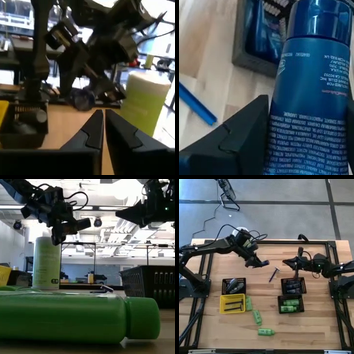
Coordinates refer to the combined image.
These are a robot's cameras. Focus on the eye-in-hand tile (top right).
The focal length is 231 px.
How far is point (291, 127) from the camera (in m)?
0.09
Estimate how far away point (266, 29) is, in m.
0.38
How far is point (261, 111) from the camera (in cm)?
8.8
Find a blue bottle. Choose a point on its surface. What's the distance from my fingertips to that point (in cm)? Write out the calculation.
Where the fingertips would meet: at (303, 110), depth ≈ 11.0 cm
Blue bottle: at (308, 85), depth ≈ 9.0 cm
Ahead = object depth - fingertip depth = 9.0 - 11.0 = -2.0 cm
Right of the fingertips ≈ 0.0 cm
Down from the fingertips ≈ -1.3 cm
Total distance = √(ahead² + right² + down²) = √((-2.0)² + 0.0² + (-1.3)²) = 2.4 cm
